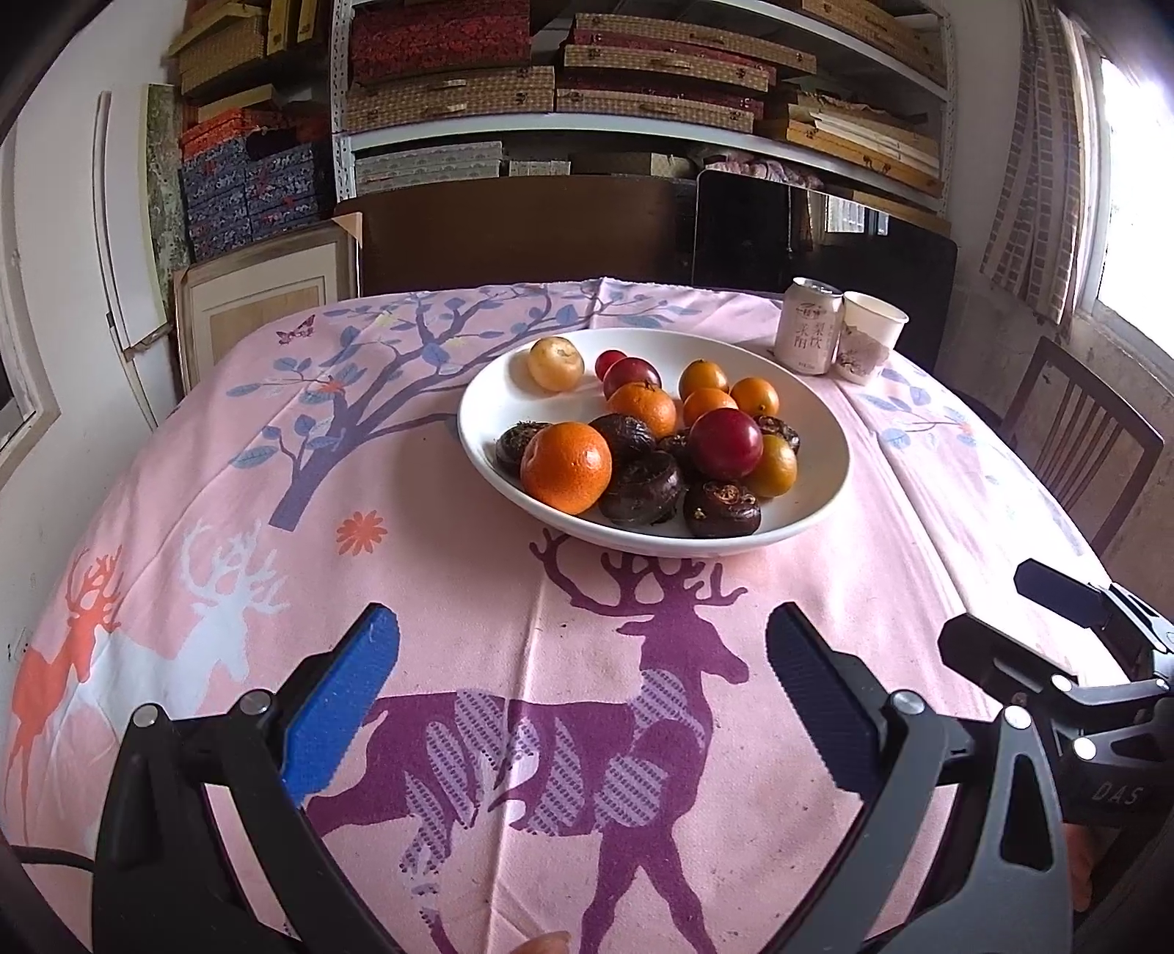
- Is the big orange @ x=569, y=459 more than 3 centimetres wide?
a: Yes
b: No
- a: Yes
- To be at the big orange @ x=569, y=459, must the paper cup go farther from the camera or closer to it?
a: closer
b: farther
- a: closer
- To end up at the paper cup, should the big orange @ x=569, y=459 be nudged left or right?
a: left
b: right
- b: right
